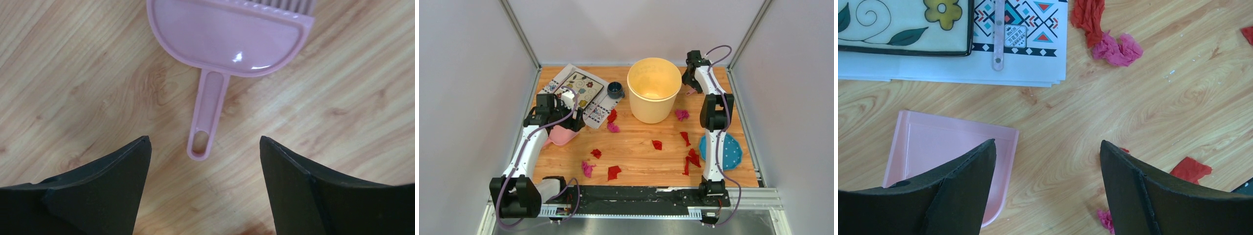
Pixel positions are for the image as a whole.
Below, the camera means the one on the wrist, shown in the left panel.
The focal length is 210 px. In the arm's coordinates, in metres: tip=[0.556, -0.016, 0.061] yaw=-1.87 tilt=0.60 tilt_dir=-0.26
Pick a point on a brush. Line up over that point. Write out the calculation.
Brush: pixel (229, 39)
Spot straight below the gripper: (200, 125)
Error right in the picture ≈ 0.024 m
Error up in the picture ≈ 0.071 m
Picture right, in the arm's axes = (cos(yaw), sin(yaw)) = (cos(-1.87), sin(-1.87)) = (-0.295, -0.956)
Picture up, in the arm's axes = (-sin(yaw), cos(yaw)) = (0.956, -0.295)
Move = error right × picture right + error up × picture up = 0.024 × (-0.295, -0.956) + 0.071 × (0.956, -0.295) = (0.061, -0.044) m
New position = tip + move = (0.556, -0.016) + (0.061, -0.044) = (0.617, -0.060) m
Length of the move = √(0.061² + (-0.044)²) = 0.075 m
Lined up before moving (within 0.02 m)? 0.075 ≥ 0.02, so no
